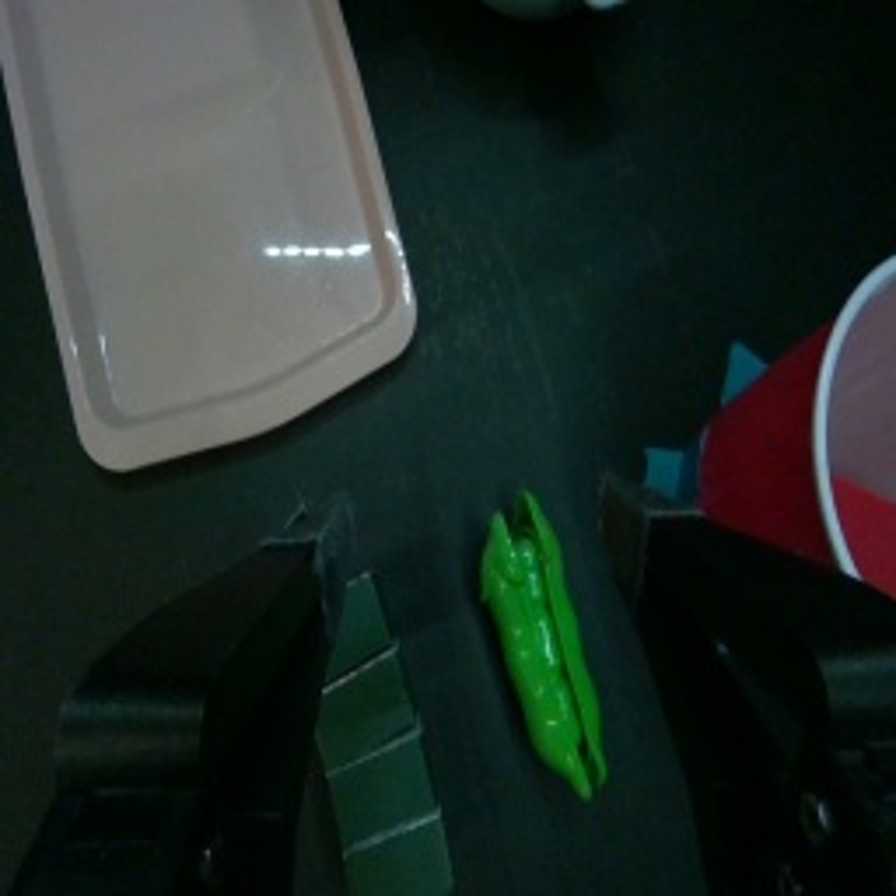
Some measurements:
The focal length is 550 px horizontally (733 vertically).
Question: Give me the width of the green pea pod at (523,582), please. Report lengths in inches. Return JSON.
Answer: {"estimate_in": 1.2}

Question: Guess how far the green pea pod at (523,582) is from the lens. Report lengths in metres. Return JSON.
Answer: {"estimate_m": 0.226}

